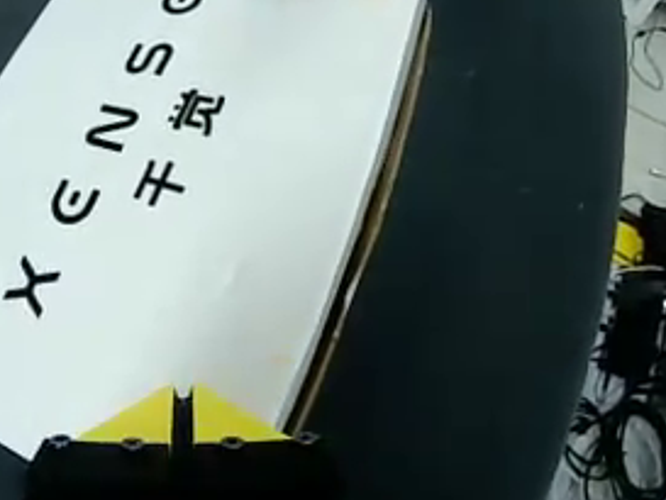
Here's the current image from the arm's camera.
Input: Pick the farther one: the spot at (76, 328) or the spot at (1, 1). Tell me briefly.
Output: The spot at (1, 1), I'd say.
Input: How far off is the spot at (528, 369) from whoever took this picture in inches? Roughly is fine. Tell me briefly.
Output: 7 in, roughly.
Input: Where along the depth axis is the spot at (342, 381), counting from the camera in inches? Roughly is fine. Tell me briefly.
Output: That's 7 in.
